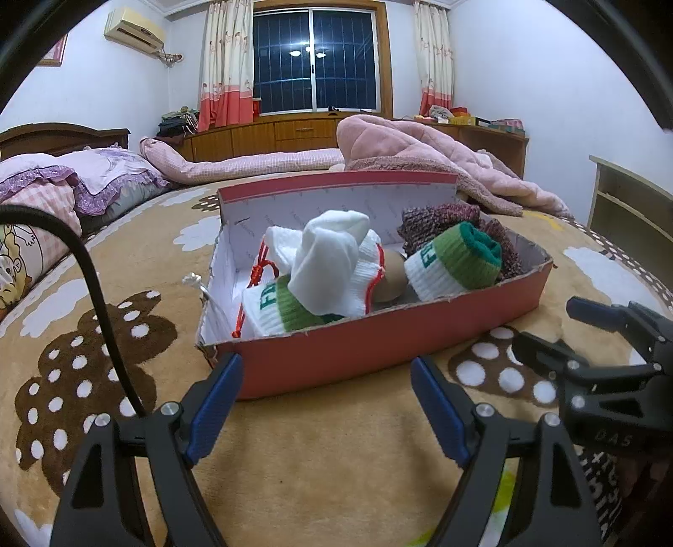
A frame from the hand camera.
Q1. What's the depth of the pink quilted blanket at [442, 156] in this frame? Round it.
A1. ~41 cm

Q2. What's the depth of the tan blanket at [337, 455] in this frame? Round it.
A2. ~11 cm

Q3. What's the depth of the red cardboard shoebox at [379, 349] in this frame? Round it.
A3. ~14 cm

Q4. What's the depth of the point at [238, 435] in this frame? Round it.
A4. ~12 cm

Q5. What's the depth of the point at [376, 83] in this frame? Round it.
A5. ~213 cm

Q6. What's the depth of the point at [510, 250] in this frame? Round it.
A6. ~18 cm

